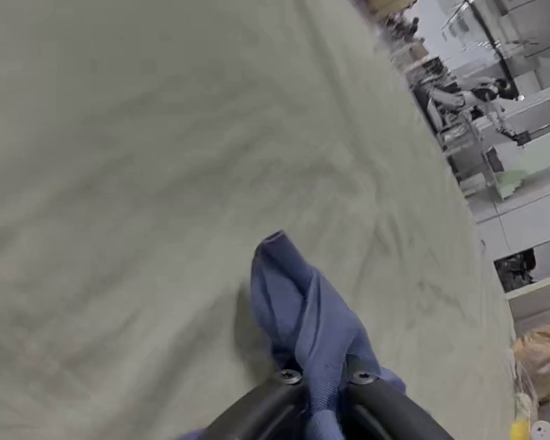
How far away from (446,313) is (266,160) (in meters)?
0.308

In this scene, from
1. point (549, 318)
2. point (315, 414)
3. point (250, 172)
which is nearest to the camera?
point (315, 414)

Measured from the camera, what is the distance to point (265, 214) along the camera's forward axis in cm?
15.2

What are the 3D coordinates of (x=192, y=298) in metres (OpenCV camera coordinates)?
(-0.031, 0.029, 0.107)

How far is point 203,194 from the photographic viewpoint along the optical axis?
128mm

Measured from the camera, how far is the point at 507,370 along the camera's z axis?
1.957 ft

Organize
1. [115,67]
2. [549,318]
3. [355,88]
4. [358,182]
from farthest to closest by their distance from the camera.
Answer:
[549,318]
[355,88]
[358,182]
[115,67]

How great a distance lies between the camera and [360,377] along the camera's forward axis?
0.082 meters

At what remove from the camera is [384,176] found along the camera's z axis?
0.305 meters

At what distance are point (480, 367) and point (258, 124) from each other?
518mm

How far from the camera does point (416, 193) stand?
0.385 meters

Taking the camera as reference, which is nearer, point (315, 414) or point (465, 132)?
point (315, 414)

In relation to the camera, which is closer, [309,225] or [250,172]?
[250,172]

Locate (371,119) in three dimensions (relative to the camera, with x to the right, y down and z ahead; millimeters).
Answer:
(119, -128, 350)

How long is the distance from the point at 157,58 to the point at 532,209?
3.851m

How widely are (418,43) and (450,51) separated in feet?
2.520

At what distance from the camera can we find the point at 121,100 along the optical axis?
111 millimetres

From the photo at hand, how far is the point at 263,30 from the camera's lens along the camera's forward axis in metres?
0.225

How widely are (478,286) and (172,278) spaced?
0.699 meters

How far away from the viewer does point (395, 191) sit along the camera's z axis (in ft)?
1.043

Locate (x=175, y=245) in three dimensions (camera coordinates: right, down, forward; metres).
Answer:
(-0.038, 0.010, 0.110)

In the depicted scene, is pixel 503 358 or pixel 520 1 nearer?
pixel 503 358

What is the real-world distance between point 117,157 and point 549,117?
664.3 cm
